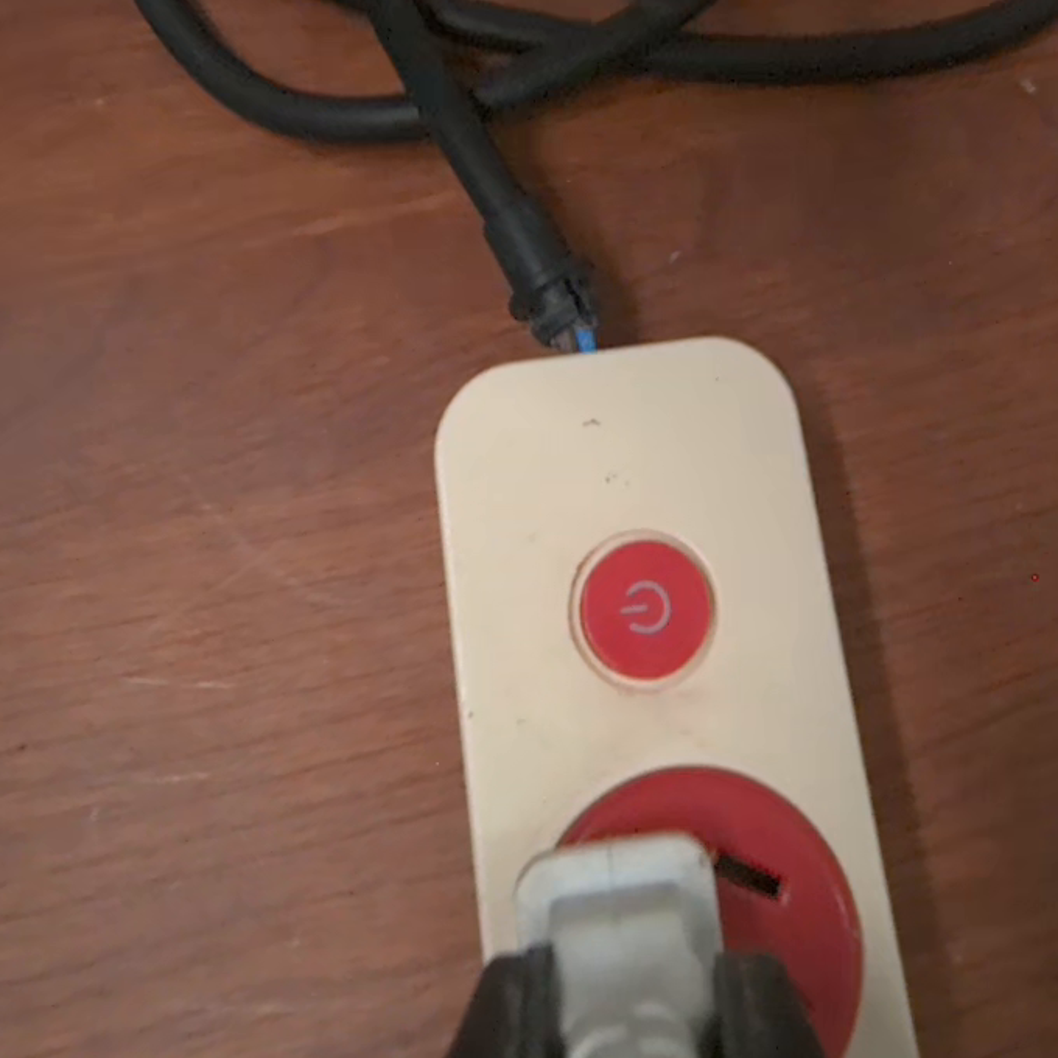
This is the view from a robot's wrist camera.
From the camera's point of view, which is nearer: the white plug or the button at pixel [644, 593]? The white plug
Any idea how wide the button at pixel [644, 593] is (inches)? 0.6 inches
